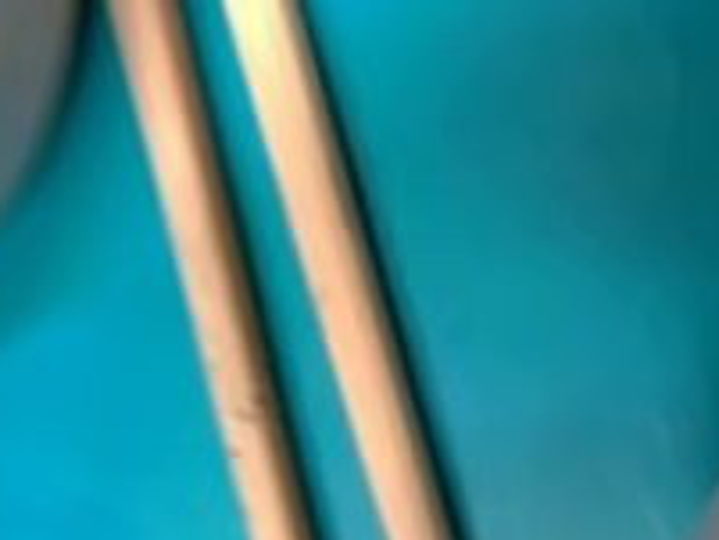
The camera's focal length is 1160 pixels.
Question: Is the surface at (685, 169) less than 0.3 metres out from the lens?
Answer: yes

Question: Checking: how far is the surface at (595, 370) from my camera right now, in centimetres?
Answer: 13.4 centimetres

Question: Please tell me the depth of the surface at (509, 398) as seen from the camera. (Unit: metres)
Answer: 0.138 metres

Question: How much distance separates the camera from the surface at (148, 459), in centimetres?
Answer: 15.7 centimetres

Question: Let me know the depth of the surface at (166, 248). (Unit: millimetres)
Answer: 149 millimetres

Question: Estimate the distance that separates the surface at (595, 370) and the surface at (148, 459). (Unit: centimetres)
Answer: 6.0 centimetres

